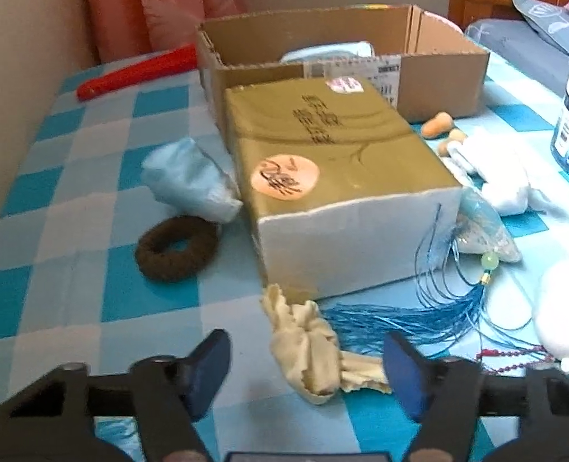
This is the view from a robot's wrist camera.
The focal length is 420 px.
- camera range to the gold tissue pack @ column 341, row 161: 189 millimeters
- point column 31, row 31 depth estimate: 356 millimeters
- the cardboard box @ column 442, row 74 distance from viewpoint: 298 millimeters
- the crumpled beige cloth @ column 313, row 357 distance to camera: 161 millimeters
- point column 47, row 290 depth from viewpoint: 222 millimeters
